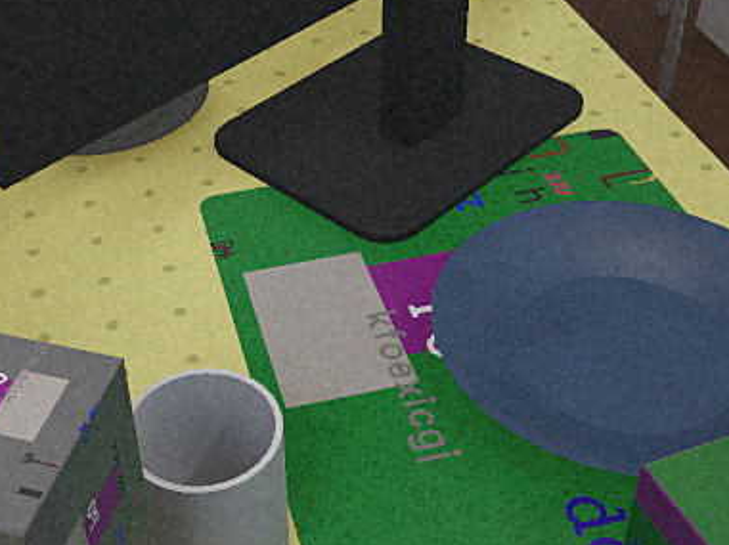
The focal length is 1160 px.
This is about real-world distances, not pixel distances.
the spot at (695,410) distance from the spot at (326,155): 11 in.
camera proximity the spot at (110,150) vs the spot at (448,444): The spot at (448,444).
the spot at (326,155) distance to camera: 30 in.
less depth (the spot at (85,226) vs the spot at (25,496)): The spot at (25,496).
